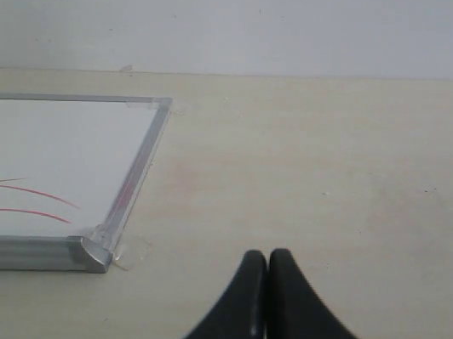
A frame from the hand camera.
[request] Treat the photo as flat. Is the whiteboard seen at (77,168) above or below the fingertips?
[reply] above
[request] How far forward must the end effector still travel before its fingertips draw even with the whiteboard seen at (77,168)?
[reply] around 299 mm
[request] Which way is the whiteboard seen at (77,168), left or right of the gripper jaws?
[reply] left
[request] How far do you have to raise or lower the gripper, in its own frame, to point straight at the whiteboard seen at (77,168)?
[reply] down by 77 mm
